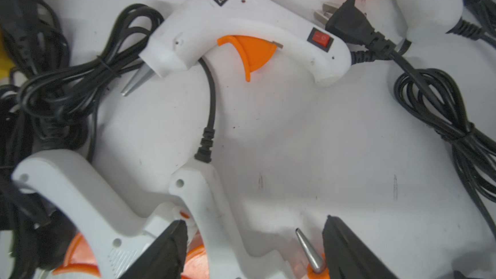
In the plane perpendicular to the gripper's axis, the tool must move to align with the orange trigger at pixel (x=256, y=50) by 0.007 m right and 0.065 m up.
